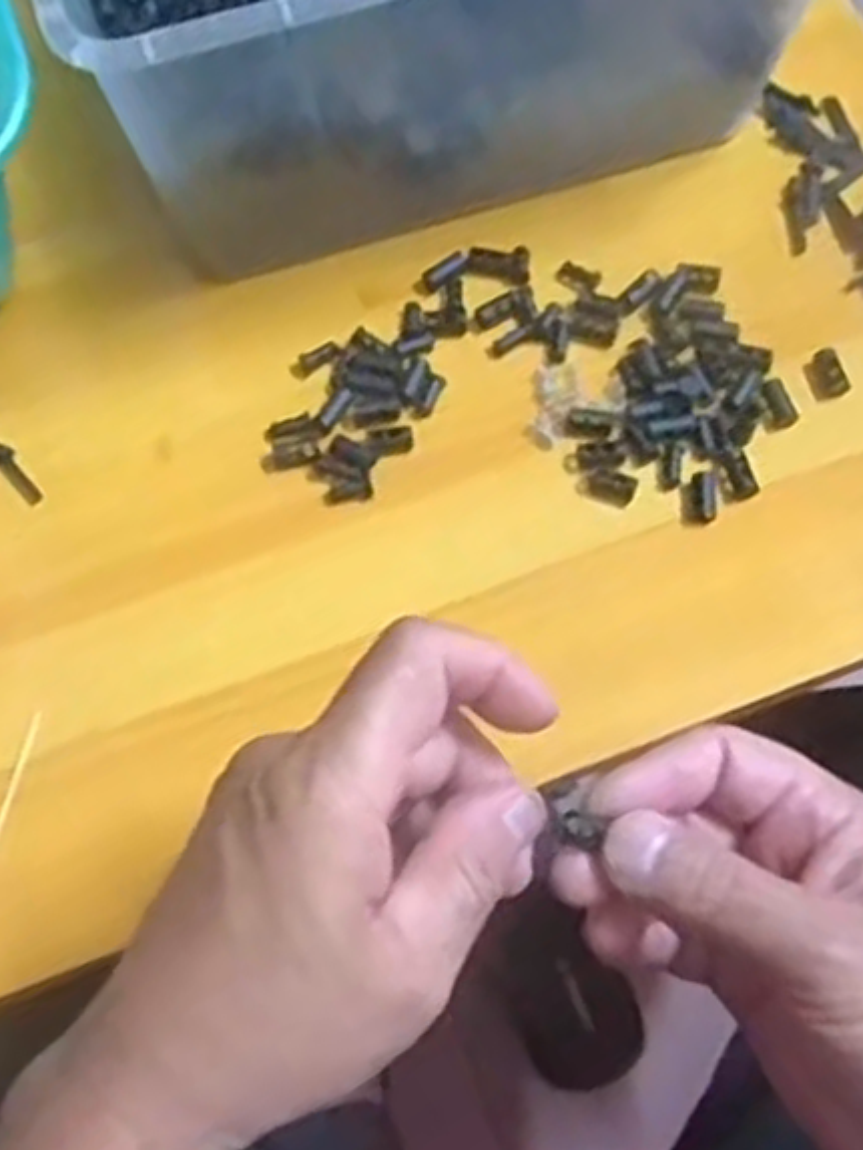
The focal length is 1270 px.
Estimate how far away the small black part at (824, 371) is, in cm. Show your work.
Opposite edges: (815, 351), (836, 399)
True size: about 2.0 cm
Size in the image = sqrt((836 - 815)^2 + (399 - 351)^2) = 52 px
Depth = focal length * true size / size in the image = 1270 * 2.0 / 52 = 48.8 cm
